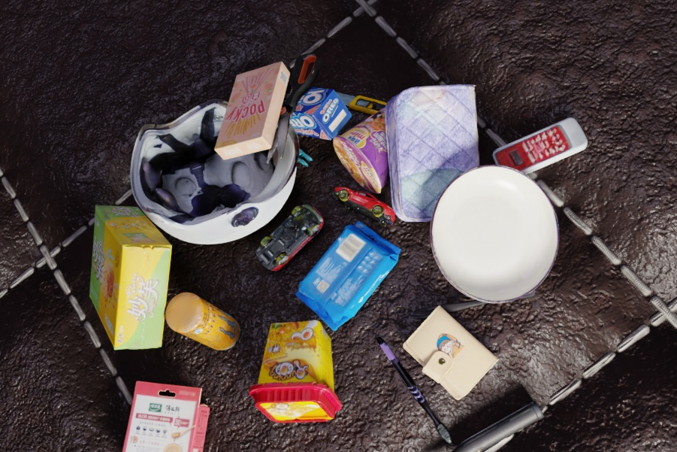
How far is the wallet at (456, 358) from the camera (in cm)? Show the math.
Edge pixels: (417, 327), (478, 383)
Actual size ≈ 11.7 cm
Size in pixels = √((478 − 417)² + (383 − 327)²) = 83 px
Focal length ≈ 690 px
Distance from the camera = focal length × actual size ÷ size in pixels = 690 × 11.7 ÷ 83 = 97.3 cm
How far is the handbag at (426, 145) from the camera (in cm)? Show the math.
Edge pixels: (429, 85), (429, 221)
Actual size ≈ 19.7 cm
Size in pixels = 221 − 85 = 136 px
Distance from the camera = focal length × actual size ÷ size in pixels = 690 × 19.7 ÷ 136 = 99.9 cm
